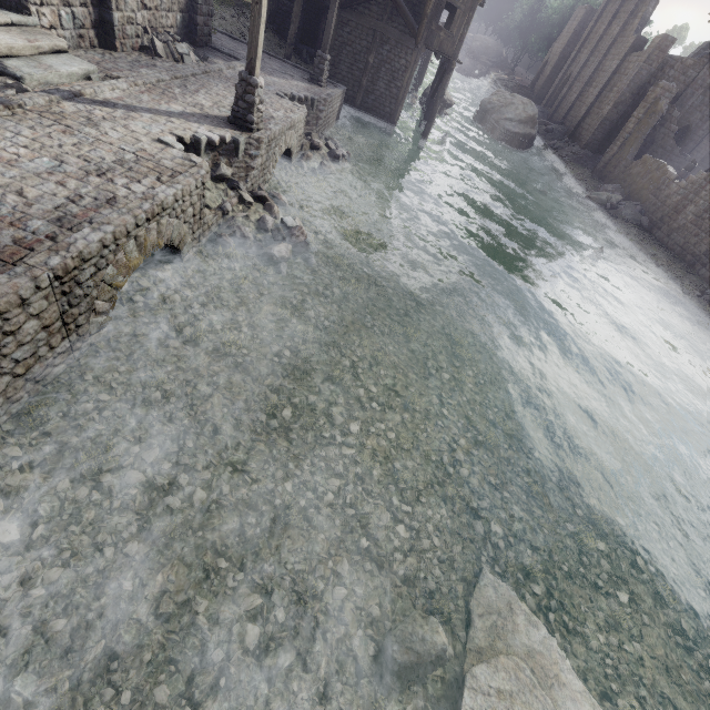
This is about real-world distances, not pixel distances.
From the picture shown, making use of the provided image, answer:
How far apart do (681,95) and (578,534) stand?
43.4 metres

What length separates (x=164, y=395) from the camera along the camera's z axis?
5.92 m

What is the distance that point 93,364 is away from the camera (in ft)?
18.9

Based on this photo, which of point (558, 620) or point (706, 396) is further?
point (706, 396)

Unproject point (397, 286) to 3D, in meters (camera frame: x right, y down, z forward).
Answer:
(1.34, -2.14, 11.14)

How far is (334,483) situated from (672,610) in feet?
23.2

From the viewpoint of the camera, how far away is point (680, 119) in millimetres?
32719

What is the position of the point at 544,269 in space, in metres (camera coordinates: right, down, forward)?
(9.08, -4.13, 17.05)

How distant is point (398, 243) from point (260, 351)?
8.00 metres

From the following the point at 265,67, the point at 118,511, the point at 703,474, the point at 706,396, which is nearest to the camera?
the point at 118,511

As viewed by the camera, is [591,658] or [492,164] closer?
[591,658]

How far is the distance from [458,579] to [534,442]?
420 centimetres

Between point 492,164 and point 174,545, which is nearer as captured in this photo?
point 174,545

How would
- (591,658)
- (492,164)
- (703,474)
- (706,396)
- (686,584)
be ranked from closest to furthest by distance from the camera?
(591,658) → (686,584) → (703,474) → (706,396) → (492,164)

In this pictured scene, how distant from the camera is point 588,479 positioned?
8.52 metres

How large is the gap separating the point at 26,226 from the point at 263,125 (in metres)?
8.22

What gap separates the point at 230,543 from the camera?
4.94 meters

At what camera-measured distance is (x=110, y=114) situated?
26.8ft

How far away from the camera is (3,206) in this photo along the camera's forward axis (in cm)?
516

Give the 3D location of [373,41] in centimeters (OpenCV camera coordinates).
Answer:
(106, -1814, 2055)

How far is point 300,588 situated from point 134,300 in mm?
5812

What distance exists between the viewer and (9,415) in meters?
4.78

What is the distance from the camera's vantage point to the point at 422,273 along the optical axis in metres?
12.4
